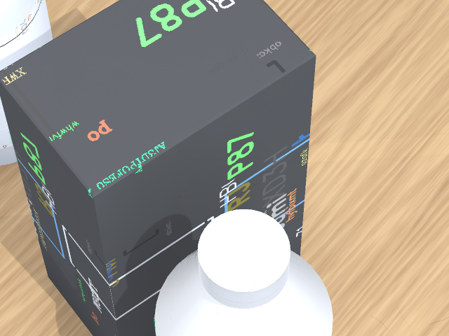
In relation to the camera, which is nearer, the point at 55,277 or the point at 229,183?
the point at 229,183

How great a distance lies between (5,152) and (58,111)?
0.18 metres

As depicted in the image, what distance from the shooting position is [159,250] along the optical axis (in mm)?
549

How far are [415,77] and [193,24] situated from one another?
0.705ft

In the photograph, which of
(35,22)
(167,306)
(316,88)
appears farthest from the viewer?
(316,88)

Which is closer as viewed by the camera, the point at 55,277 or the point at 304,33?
the point at 55,277

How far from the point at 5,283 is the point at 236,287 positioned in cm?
21.9

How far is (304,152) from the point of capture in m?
0.57

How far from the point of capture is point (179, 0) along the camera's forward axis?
0.52m

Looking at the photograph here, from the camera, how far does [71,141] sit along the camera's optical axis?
0.49m

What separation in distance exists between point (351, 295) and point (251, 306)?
0.19m

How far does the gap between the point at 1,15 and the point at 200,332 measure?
178 mm

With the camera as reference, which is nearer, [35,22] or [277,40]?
[277,40]

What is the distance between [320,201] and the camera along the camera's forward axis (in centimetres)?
67.2

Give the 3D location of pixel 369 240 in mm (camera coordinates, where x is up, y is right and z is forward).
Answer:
(-33, 66, 662)

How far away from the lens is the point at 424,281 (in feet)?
2.14

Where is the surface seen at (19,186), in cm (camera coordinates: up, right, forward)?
(-0.9, -9.6, 67.8)

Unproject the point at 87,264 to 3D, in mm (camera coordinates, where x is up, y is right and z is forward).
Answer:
(-37, -53, 558)

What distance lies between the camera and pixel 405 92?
0.70 meters

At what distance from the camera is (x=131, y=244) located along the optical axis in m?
0.53

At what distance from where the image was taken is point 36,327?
0.64 meters

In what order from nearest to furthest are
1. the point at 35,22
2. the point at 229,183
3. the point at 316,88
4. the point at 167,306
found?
the point at 167,306 < the point at 229,183 < the point at 35,22 < the point at 316,88

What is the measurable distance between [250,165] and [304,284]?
0.07m
